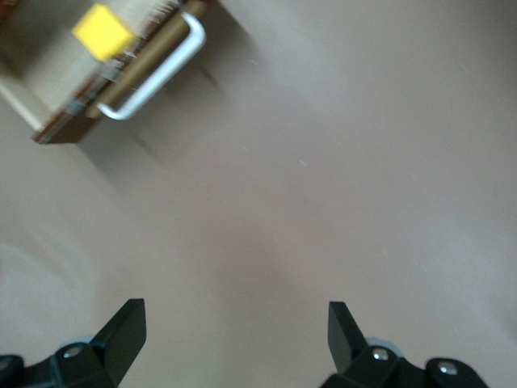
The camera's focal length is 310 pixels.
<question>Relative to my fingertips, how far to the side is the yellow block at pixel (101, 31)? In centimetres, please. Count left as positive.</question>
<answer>18.1</answer>
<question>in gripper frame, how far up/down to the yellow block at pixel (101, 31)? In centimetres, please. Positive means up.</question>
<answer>23.2</answer>
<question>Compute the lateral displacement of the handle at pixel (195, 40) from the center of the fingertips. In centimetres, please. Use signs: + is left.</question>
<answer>6.9</answer>
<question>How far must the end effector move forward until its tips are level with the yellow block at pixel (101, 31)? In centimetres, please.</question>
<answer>24.4</answer>
